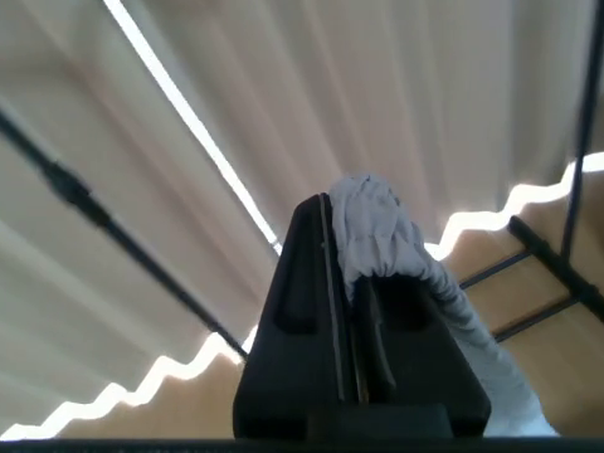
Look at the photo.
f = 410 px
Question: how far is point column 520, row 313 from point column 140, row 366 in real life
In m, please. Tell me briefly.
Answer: Measured point to point, point column 140, row 366 and point column 520, row 313 are 1.124 m apart.

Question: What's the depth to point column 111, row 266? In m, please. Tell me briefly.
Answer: Relative to the camera, point column 111, row 266 sits at a depth of 1.017 m.

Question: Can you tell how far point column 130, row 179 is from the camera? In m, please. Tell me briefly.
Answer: In this image, the depth of point column 130, row 179 is roughly 0.870 m.

